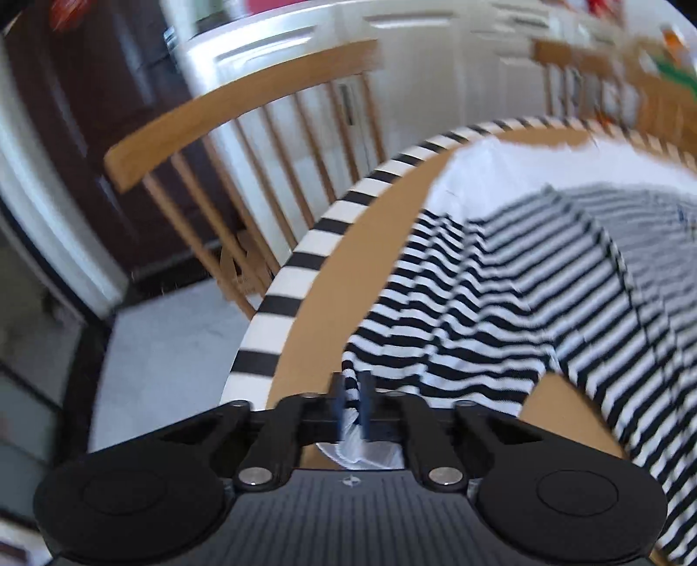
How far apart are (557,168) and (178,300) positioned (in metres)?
1.644

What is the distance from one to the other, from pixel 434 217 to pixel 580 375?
0.506 ft

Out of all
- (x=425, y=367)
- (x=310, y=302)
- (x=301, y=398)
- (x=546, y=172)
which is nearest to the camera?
(x=301, y=398)

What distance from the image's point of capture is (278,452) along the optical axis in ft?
0.229

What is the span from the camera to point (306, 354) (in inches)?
7.88

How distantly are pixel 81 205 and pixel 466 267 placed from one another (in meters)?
1.859

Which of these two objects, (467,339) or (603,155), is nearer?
(467,339)

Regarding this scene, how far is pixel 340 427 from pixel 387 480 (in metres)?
0.041

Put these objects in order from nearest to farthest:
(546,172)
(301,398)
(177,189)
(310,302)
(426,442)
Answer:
(426,442), (301,398), (310,302), (546,172), (177,189)

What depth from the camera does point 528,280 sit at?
19.3cm

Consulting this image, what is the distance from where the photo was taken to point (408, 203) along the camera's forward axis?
0.282 meters

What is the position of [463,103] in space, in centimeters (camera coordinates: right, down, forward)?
(36.7, -66.5, 88.4)

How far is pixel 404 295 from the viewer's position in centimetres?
19.7

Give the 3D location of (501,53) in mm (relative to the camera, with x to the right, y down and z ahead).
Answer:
(492, -826, 750)

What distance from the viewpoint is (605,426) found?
13.0 centimetres

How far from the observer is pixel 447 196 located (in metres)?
0.254

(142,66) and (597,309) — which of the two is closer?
(597,309)

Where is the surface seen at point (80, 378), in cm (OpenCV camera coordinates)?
(-145.2, 38.9, 127.2)

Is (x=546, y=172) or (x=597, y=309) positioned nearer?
(x=597, y=309)

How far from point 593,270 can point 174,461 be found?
10.02 inches

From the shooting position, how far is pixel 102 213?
51.11 inches

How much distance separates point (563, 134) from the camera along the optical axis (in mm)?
344

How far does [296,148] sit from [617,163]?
0.834m
